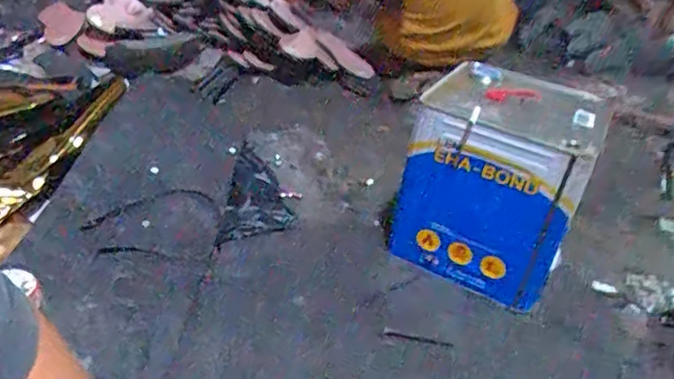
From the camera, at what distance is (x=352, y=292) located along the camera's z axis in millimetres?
868

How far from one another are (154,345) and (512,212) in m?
0.520

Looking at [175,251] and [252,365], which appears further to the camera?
[252,365]

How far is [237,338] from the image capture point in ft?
2.899

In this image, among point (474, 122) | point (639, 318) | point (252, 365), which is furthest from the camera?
point (252, 365)

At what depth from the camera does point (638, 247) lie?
106.6 centimetres

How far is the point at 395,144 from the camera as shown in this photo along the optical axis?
0.787 metres

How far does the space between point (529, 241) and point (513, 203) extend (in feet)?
0.211

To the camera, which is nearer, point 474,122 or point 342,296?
point 474,122

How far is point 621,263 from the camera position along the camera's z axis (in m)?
1.090

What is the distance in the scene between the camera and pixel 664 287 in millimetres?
862

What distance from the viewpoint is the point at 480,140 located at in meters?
0.730

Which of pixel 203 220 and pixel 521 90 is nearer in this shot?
pixel 521 90

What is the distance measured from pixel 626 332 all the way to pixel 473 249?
0.256 m

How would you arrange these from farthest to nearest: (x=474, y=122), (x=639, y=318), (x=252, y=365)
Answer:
1. (x=252, y=365)
2. (x=639, y=318)
3. (x=474, y=122)

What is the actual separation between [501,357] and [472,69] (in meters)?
0.449

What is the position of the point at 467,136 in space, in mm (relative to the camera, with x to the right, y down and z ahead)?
(176, -71, 740)

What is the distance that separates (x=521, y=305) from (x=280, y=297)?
14.71 inches

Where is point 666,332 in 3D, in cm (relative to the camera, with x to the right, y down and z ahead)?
(47.2, 20.4, 78.5)

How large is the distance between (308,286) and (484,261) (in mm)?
288

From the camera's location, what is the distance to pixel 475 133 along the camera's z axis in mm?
724

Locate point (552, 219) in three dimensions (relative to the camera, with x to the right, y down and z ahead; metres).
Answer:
(0.277, 0.038, 0.705)

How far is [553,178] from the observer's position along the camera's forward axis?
2.213 ft
